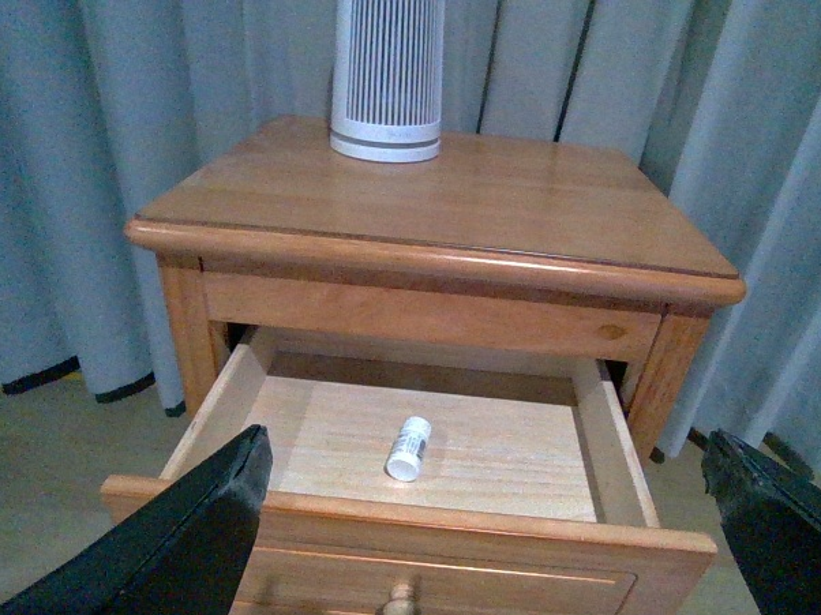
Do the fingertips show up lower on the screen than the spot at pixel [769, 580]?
No.

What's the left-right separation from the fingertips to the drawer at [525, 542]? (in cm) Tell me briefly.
Maybe 4.5cm right.

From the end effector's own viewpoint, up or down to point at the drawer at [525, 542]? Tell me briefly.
Down, in the image.

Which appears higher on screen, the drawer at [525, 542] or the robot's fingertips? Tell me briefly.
In the image, the robot's fingertips appear higher than the drawer at [525, 542].

